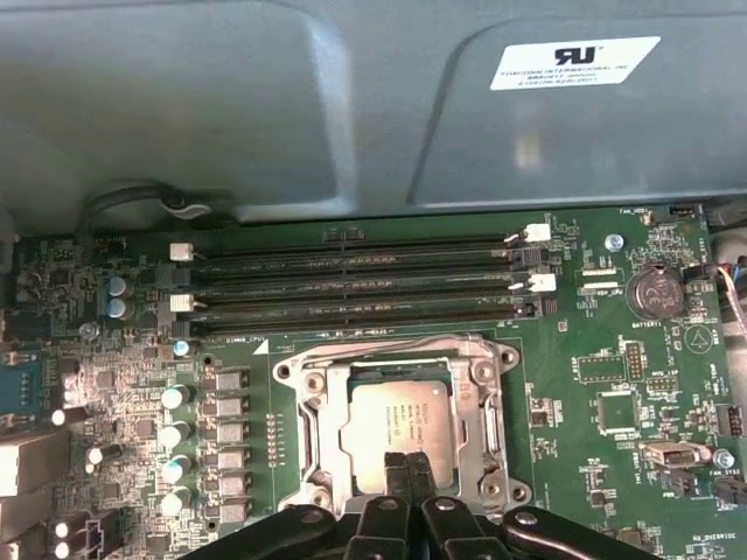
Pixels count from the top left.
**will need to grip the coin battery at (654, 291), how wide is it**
0.9 inches

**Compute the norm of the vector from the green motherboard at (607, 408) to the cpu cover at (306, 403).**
5.0 inches

